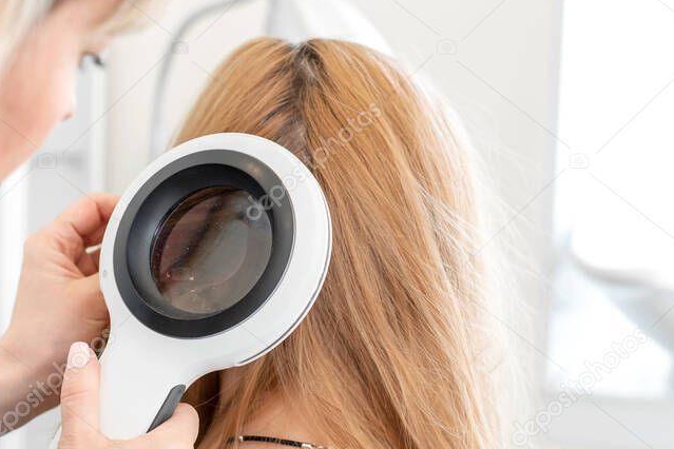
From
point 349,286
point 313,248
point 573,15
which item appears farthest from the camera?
point 573,15

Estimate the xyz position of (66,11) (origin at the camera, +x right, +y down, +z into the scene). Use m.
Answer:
(-0.27, -0.21, 0.85)

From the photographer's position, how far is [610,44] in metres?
1.43

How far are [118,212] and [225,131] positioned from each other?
13cm

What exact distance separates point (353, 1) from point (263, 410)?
40.9 inches

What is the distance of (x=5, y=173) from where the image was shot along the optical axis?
1085 millimetres

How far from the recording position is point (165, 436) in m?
0.58

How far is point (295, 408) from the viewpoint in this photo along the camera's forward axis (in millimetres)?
684

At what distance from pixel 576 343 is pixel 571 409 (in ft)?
0.38

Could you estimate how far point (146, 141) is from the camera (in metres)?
1.72

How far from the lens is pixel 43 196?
169cm

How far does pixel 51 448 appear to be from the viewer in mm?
642

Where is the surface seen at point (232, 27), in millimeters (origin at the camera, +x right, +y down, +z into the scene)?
(-199, -376, 1648)

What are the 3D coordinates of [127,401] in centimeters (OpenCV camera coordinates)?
(-14, 12, 59)

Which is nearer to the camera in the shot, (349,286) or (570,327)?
(349,286)

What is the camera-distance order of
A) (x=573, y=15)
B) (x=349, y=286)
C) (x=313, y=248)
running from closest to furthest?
1. (x=313, y=248)
2. (x=349, y=286)
3. (x=573, y=15)

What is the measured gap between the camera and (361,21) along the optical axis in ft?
4.22

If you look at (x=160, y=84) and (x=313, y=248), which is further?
(x=160, y=84)

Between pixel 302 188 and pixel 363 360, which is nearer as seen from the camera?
pixel 302 188

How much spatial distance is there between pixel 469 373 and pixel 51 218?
1.19 metres

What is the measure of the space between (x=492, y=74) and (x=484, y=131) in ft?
0.32

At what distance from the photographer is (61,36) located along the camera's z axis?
2.84ft

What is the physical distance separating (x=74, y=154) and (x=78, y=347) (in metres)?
1.15
